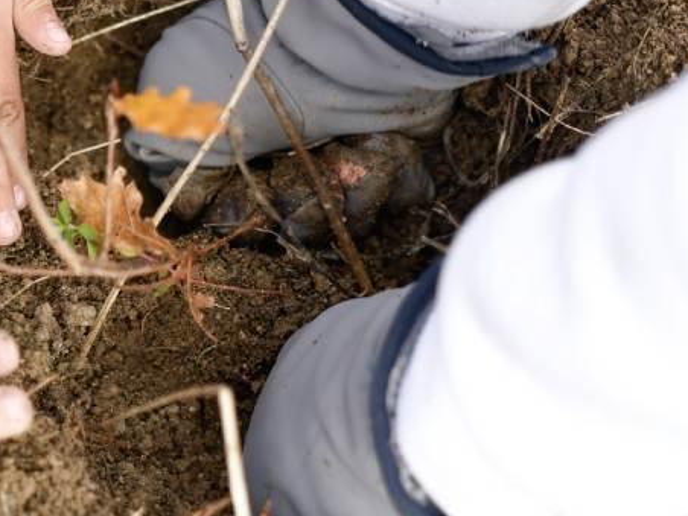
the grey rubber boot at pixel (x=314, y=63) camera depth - 65.6 centimeters
